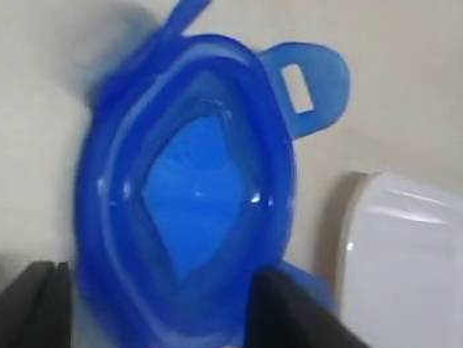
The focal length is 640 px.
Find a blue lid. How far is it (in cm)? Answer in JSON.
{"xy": [186, 172], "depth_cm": 17.3}
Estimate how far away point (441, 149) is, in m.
0.33
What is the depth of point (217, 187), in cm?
18.4
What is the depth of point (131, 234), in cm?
15.5
